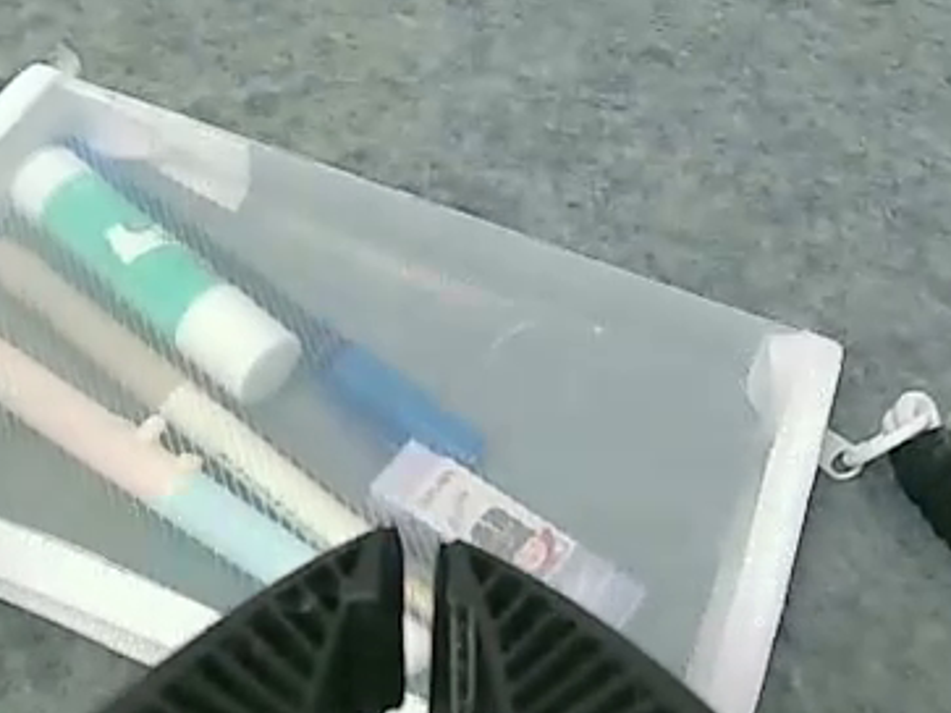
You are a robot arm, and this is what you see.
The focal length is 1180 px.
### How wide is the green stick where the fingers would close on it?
2.1 centimeters

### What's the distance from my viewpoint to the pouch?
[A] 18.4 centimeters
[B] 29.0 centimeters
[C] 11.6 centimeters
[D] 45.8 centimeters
B

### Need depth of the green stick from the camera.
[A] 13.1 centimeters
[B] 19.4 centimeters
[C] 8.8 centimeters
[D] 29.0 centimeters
D

